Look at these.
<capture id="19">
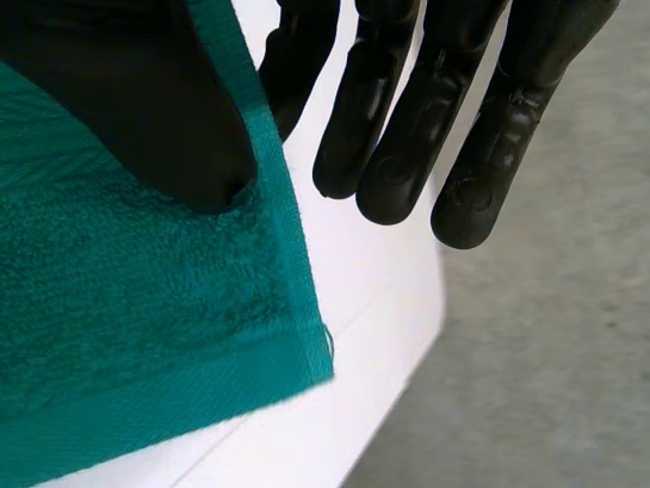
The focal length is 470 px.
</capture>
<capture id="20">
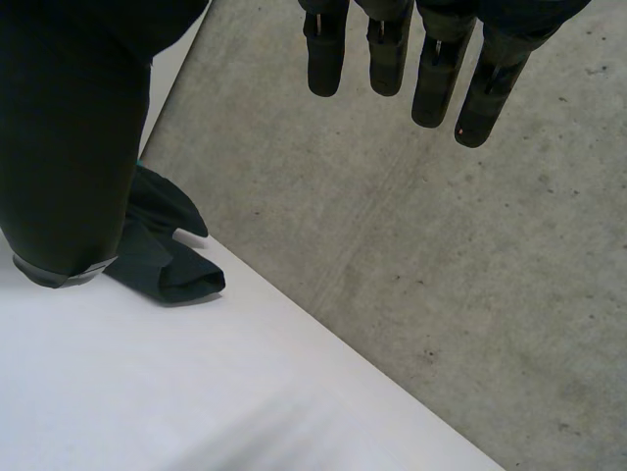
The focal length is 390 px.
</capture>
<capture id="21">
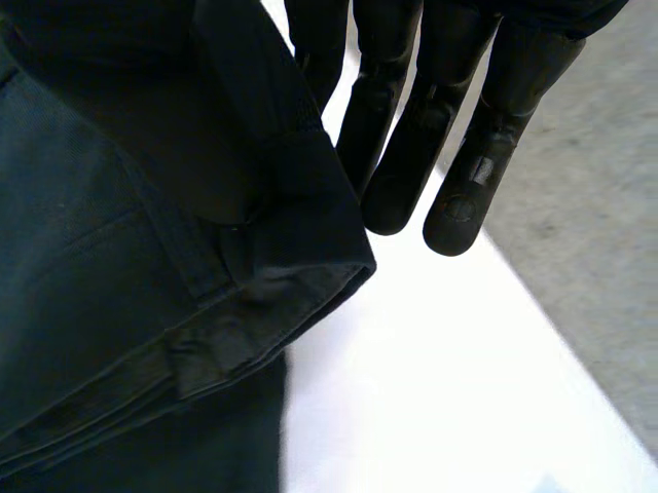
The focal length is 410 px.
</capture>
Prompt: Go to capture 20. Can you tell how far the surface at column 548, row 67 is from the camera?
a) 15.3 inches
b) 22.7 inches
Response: b

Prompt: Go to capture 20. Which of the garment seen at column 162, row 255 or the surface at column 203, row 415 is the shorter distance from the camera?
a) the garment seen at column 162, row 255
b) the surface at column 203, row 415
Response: b

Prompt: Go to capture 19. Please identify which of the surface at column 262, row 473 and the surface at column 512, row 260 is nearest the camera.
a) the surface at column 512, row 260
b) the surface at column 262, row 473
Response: b

